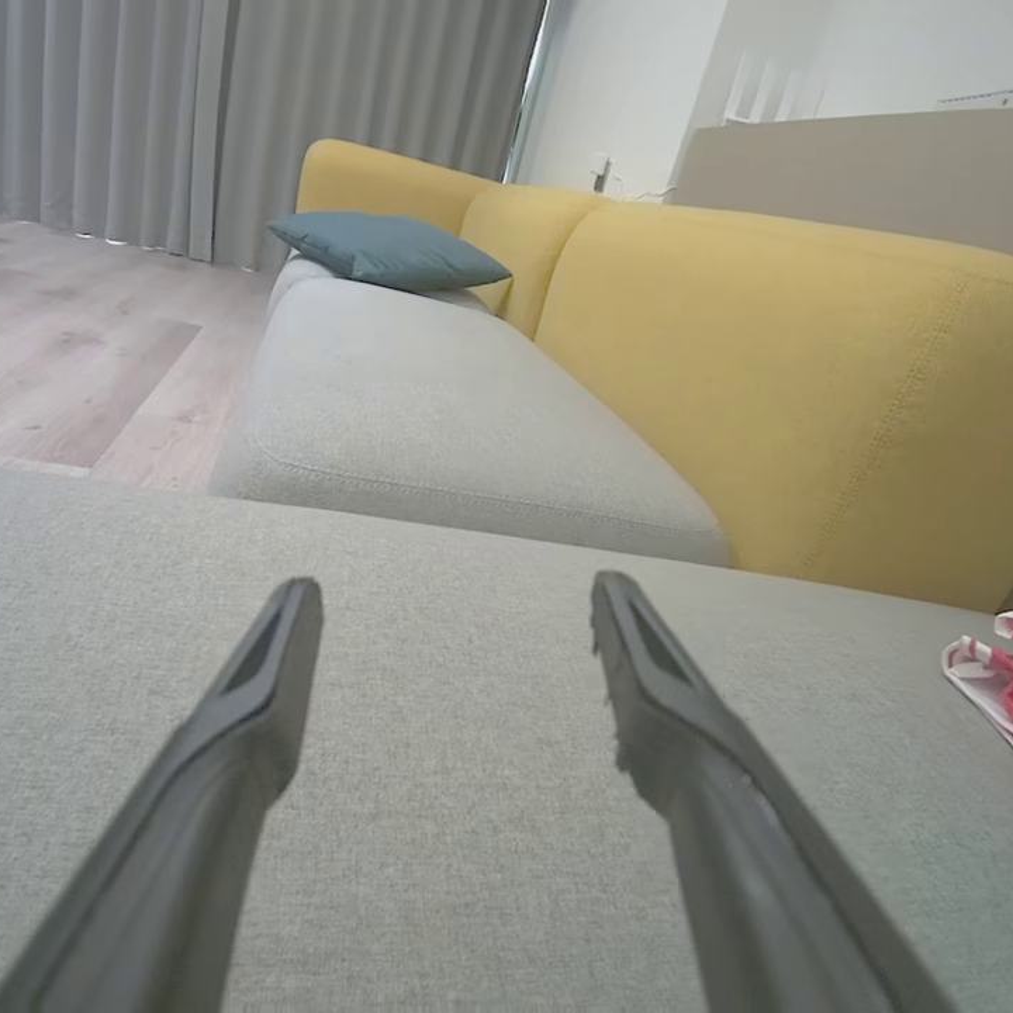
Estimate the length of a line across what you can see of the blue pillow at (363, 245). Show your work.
Real span ≈ 65.5 cm
Endpoints: (270, 228), (510, 273)
Span in the image = √((510 − 270)² + (273 − 228)²) = 244 px
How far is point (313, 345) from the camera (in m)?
0.963
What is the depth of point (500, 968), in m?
0.219
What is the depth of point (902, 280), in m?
0.687
